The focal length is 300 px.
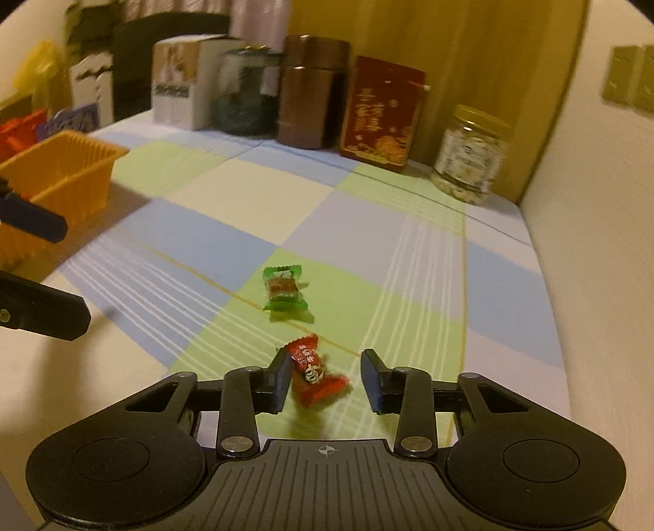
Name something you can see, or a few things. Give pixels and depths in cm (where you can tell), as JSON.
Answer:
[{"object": "cloth", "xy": [254, 208], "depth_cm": 30.7}, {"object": "green candy", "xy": [284, 292], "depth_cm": 20.8}, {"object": "red candy", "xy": [315, 374], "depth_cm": 16.1}, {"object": "tray", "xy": [66, 179]}]

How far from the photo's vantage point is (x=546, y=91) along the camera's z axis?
13.13 inches

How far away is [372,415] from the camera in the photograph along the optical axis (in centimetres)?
16.3

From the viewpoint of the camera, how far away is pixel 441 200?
1.329 ft

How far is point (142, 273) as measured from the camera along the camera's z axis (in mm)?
213

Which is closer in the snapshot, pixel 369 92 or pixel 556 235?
pixel 556 235

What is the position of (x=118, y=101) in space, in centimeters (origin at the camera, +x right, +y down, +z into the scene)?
(-71.6, -62.1, 72.3)

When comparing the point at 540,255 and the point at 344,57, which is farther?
the point at 344,57

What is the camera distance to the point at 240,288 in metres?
0.22

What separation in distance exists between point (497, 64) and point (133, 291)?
0.58 metres

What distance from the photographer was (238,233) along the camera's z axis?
0.27m

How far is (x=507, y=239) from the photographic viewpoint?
36.1cm

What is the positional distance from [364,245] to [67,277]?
27.9 cm

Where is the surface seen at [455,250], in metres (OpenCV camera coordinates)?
(0.142, -0.035, 0.314)

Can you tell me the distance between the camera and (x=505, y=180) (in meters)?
0.46

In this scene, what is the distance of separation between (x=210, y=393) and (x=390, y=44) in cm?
55.6

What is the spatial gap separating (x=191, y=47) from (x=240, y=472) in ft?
1.95

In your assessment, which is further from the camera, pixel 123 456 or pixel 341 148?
pixel 341 148
